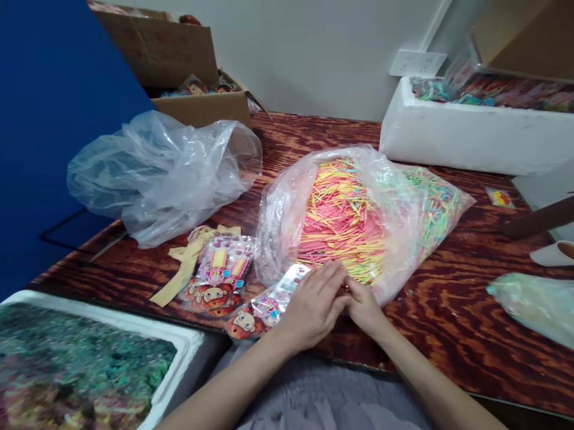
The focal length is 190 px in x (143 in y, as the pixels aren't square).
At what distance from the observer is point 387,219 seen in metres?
0.38

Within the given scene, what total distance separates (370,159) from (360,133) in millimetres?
551

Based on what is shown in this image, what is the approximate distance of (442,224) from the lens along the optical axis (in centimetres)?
41.3

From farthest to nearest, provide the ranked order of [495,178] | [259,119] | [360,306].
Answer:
[259,119] → [495,178] → [360,306]

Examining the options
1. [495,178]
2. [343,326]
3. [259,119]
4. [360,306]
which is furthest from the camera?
[259,119]

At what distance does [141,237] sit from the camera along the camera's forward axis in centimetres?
41.4

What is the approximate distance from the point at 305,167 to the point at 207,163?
303mm

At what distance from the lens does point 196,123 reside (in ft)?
1.78

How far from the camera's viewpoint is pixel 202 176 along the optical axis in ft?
1.14

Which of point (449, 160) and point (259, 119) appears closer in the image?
point (449, 160)

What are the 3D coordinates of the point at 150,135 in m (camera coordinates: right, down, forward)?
(-0.253, -0.198, 0.367)

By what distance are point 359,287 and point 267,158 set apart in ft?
2.13

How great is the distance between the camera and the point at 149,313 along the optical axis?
0.37 meters

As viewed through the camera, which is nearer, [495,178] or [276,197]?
[276,197]

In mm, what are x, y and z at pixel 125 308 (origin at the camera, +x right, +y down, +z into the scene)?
(-306, 237, 380)

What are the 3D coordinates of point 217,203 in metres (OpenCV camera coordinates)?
(-0.186, -0.041, 0.521)

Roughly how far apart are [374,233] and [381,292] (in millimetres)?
162

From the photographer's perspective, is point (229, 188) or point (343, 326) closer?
point (343, 326)

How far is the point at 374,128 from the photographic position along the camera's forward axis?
2.949 feet

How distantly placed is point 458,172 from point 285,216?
2.314 feet

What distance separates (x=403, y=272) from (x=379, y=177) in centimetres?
27.6

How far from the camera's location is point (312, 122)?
92.3 centimetres

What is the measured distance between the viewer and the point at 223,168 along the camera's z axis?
1.764 ft
